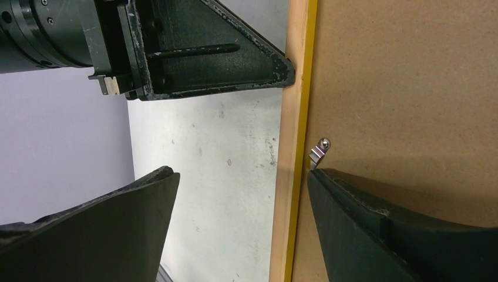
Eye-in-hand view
**Question:** Looking at this frame, should the TCP go left to align with the small metal clip?
**Answer:** no

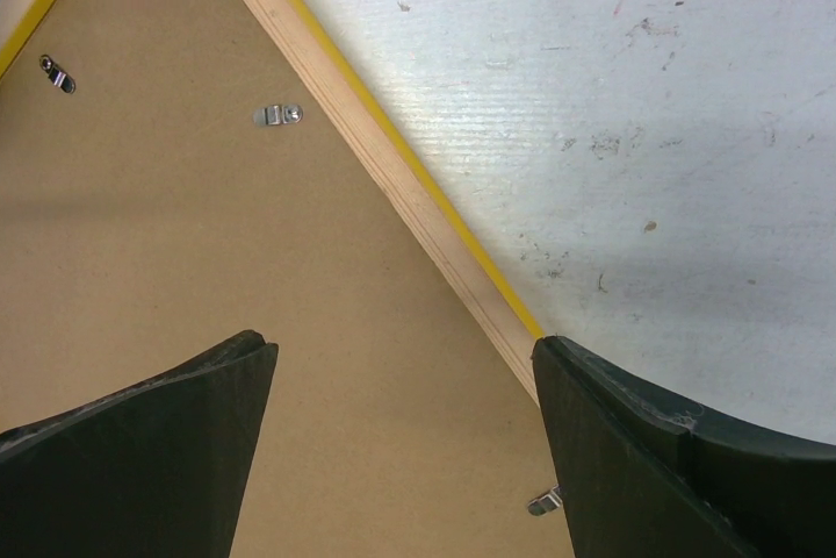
**Question:** Looking at this frame, should the TCP go left to align with the small metal clip at pixel [546, 502]?
**Answer:** no

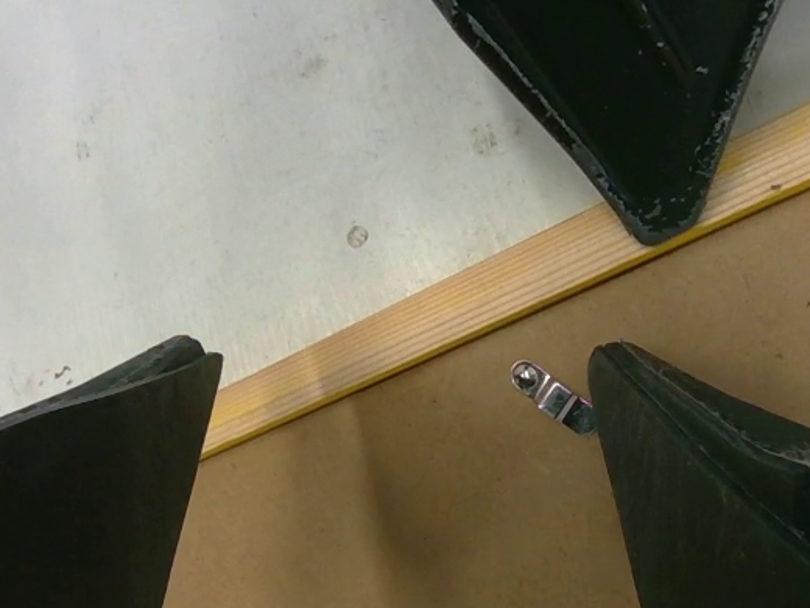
**Question:** Looking at this frame, should the TCP go left to align with the small metal clip?
**Answer:** no

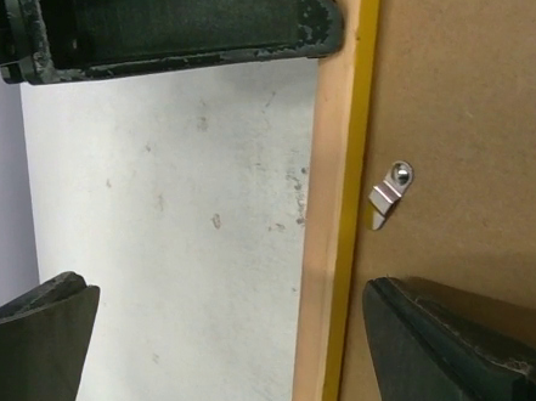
**Question:** Looking at this frame, should the TCP go left to align with the small metal clip?
**Answer:** no

